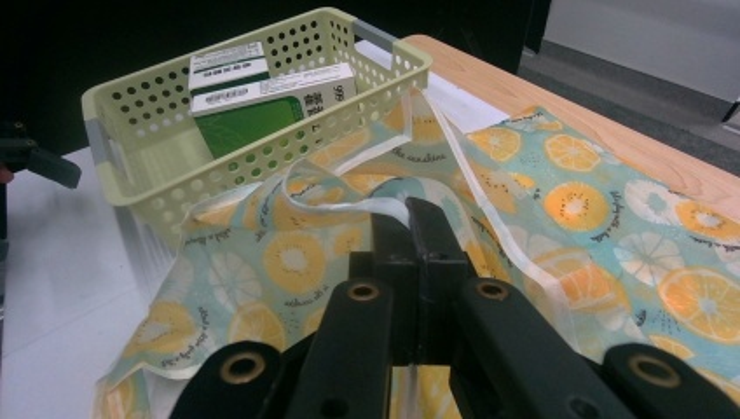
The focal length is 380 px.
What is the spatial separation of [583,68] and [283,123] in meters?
1.648

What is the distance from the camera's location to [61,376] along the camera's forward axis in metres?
0.268

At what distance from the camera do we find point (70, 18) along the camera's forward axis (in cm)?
63.1

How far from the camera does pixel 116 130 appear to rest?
389 mm

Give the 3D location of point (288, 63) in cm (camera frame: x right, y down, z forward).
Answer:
(-10.2, -18.5, 48.2)

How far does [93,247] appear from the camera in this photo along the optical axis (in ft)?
1.147

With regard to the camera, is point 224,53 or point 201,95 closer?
point 201,95

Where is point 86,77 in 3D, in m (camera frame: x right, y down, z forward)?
(-0.514, -0.239, 0.684)

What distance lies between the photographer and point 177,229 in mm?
301

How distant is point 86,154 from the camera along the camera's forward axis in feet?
1.478

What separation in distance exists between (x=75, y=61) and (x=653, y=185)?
0.866 metres

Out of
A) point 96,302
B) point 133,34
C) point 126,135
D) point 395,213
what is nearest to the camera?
point 395,213

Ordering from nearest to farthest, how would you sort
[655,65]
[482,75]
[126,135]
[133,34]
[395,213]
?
[395,213], [126,135], [482,75], [133,34], [655,65]

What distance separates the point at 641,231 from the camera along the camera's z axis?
0.296 meters

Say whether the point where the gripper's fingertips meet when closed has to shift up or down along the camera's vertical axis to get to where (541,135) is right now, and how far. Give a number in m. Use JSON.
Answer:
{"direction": "up", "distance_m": 0.081}

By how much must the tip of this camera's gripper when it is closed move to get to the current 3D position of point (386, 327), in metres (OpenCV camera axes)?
(-0.006, 0.013, -0.050)

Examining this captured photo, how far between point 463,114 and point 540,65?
4.755 ft

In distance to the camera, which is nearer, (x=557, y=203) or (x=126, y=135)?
(x=557, y=203)

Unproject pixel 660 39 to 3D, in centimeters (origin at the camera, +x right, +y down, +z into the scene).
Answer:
(101.2, -59.0, 130.8)

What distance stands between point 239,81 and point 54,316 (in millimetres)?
247

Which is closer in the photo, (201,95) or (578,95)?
(201,95)

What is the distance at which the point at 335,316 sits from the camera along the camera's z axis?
6.5 cm

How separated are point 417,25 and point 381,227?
4.468 feet

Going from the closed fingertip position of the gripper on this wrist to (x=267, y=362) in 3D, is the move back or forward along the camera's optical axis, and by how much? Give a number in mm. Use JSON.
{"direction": "back", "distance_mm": 55}

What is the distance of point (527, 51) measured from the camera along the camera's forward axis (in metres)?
1.729

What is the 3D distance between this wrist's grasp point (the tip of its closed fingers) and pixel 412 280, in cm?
3.3

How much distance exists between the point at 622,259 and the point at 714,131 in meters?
1.387
